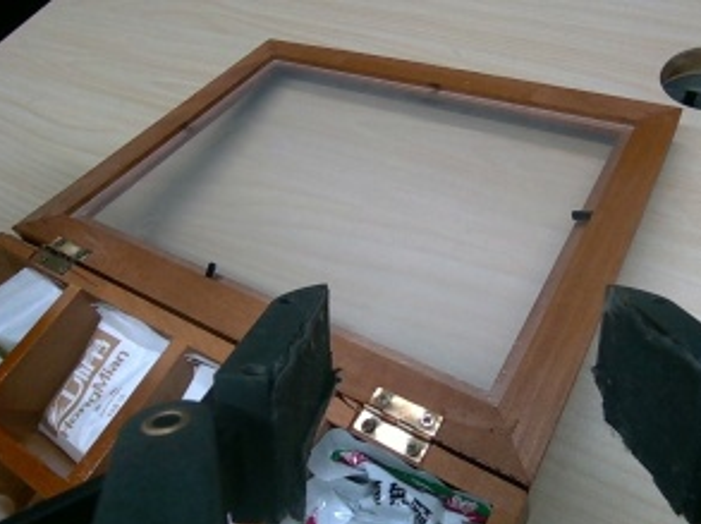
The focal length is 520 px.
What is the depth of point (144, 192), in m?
0.309
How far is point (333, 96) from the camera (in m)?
0.318
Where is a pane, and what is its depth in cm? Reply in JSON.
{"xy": [393, 192], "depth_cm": 27.0}
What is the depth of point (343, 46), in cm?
34.3
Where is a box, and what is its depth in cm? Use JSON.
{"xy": [427, 185], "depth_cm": 26.8}
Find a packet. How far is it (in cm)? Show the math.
Position in the image: (127, 345)
Opposite edges: (48, 436), (136, 320)
Apparent size = √((136 - 48)² + (436 - 320)²) = 146 px
True size ≈ 5.7 cm
Distance = focal length · true size / apparent size = 520 · 5.7 / 146 = 20.3 cm
